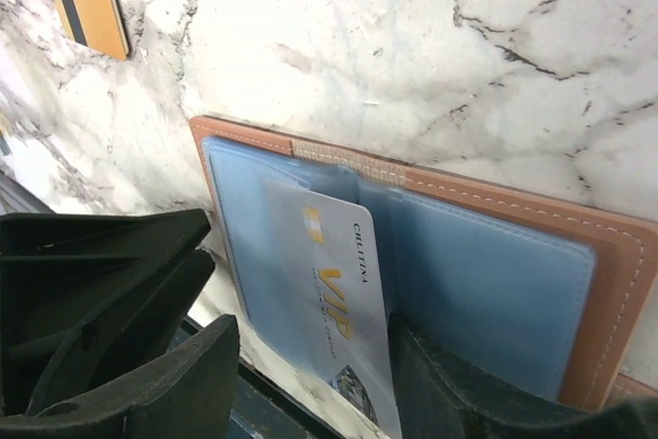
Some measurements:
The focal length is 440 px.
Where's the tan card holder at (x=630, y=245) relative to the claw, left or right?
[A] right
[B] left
A
